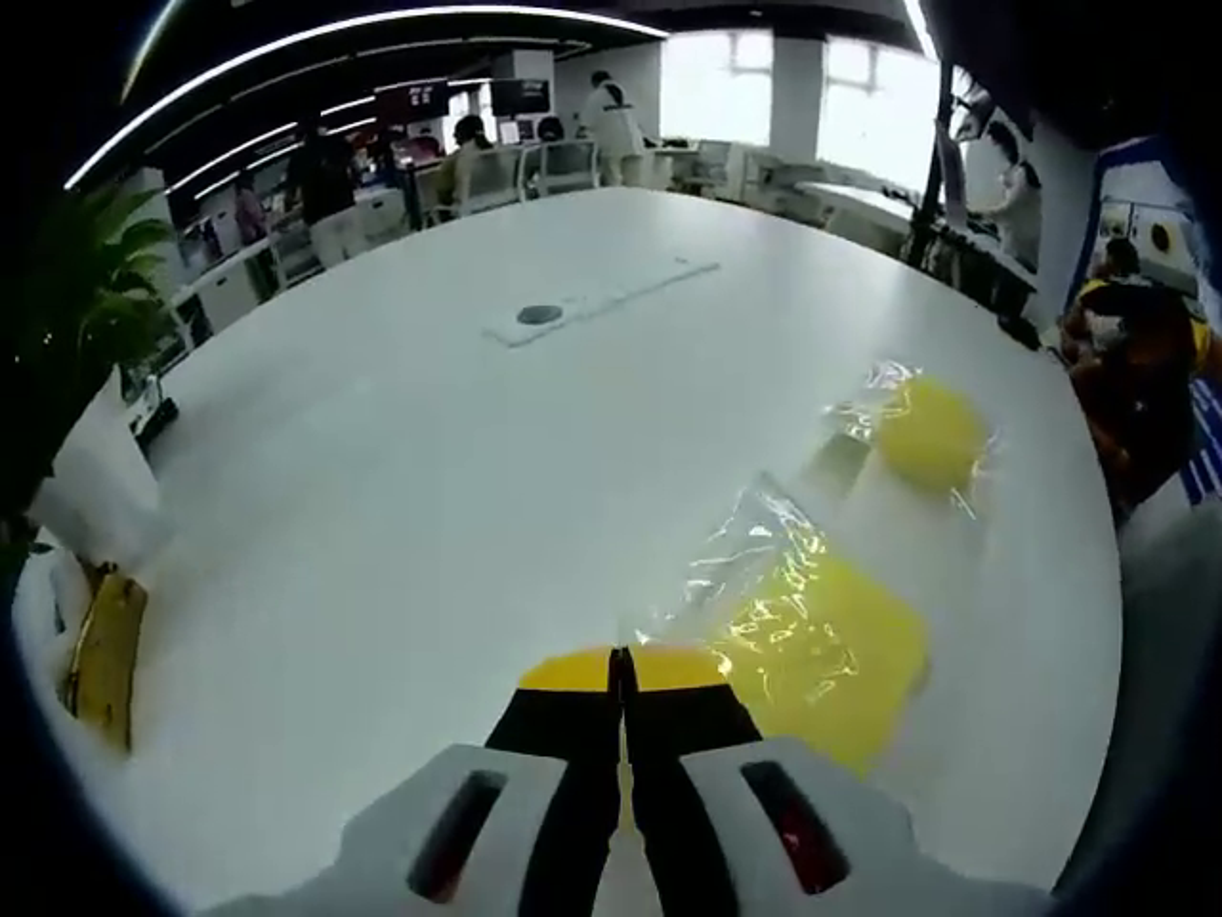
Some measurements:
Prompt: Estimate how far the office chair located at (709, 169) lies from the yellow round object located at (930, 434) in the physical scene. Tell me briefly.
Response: Roughly 484.1cm.

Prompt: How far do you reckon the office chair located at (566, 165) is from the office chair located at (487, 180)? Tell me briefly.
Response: About 82.8cm, straight-line.

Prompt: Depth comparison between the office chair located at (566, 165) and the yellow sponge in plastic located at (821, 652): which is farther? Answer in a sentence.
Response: The office chair sits farther back.

